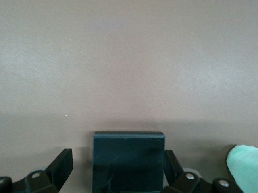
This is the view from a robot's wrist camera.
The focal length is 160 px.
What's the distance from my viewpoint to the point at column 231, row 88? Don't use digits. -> one hundred eighty-five millimetres
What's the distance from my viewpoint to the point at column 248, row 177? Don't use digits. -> one hundred fifty-one millimetres
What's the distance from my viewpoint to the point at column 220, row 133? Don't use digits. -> one hundred eighty-two millimetres
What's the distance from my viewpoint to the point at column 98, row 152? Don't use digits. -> one hundred forty-seven millimetres
